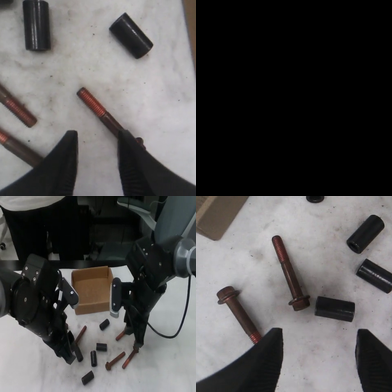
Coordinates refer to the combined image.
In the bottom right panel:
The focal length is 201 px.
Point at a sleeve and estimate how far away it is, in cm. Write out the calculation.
Location: (334, 308)
Edge pixels: (315, 305), (354, 312)
Size in pixels = √((354 - 315)² + (312 - 305)²) = 40 px
Actual size ≈ 3.4 cm
Distance = focal length · actual size / size in pixels = 201 · 3.4 / 40 = 17.1 cm
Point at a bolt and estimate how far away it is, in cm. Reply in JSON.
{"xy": [290, 273], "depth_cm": 18.3}
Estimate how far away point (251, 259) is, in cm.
19.5
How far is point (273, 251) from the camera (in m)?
0.196
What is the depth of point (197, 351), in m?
0.185
